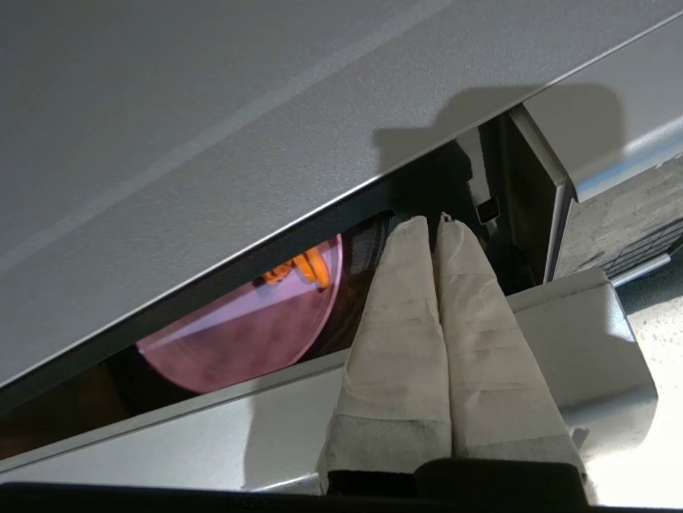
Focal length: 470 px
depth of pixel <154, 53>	0.18 meters
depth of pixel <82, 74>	0.19 meters
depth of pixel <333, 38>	0.15 meters
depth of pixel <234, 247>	0.14 meters
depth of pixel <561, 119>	0.12 meters
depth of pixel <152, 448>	0.13 meters
